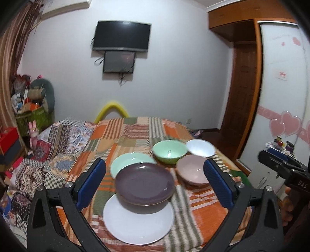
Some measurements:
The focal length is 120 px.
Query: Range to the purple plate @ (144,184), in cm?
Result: around 34.9 centimeters
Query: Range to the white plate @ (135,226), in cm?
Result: around 22.6 centimeters
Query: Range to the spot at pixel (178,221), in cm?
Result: around 24.8 centimeters
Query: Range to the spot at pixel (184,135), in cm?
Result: around 85.9 centimeters
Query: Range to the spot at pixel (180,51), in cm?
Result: around 151.7 centimeters
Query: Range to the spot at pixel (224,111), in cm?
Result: around 217.8 centimeters
